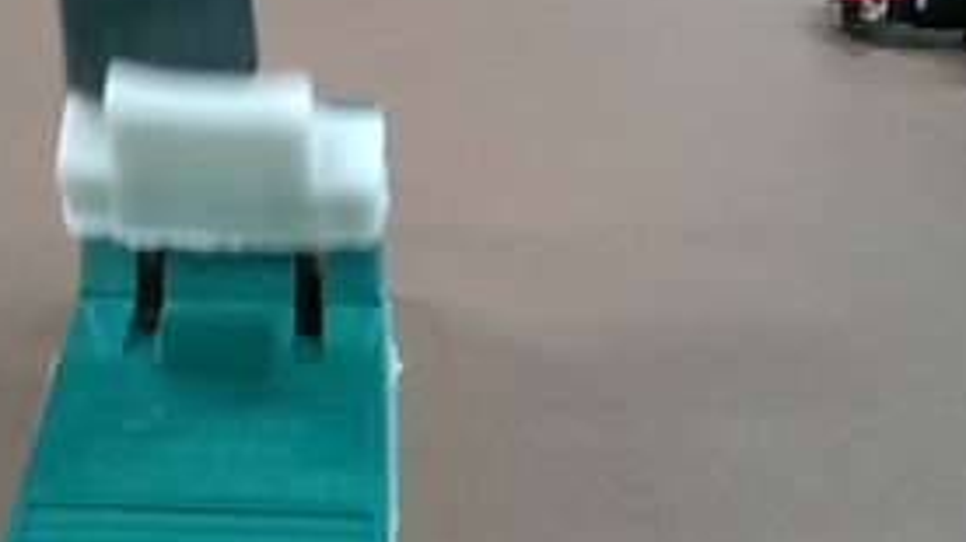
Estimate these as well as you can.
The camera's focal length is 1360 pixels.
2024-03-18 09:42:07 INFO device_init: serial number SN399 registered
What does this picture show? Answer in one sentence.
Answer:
It shows a slightly blurry close-up of a teal plastic piece with a white part across it and two dark strips, against a plain brownish surface with part of a dark object in the top right corner.
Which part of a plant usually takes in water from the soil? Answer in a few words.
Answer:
The roots
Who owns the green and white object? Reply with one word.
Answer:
Unknown
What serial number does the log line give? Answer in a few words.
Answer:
SN399
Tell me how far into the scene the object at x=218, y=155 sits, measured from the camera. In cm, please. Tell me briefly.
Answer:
16.8 centimeters or so.
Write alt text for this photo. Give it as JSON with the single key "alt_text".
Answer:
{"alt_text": "A teal plastic piece with a white block-like part on it, on a plain brownish surface, with a dark object partly in view at the top right."}
